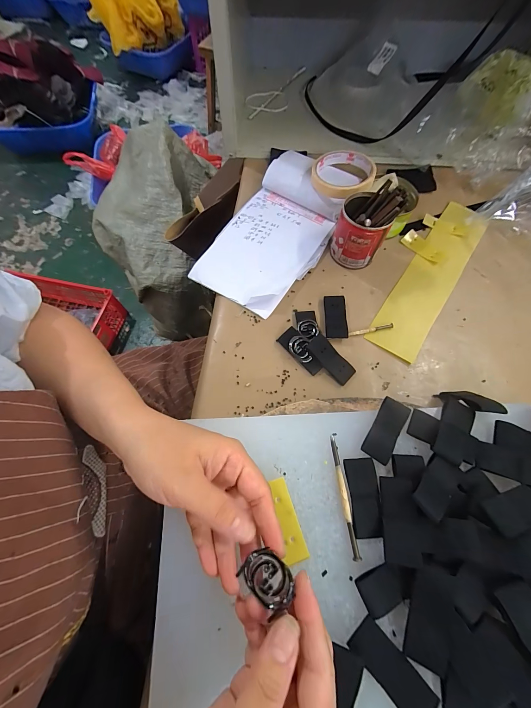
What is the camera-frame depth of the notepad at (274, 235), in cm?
37.5
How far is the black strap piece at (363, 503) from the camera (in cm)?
22.9
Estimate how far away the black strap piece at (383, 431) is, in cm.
25.1
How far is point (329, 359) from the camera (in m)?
0.306
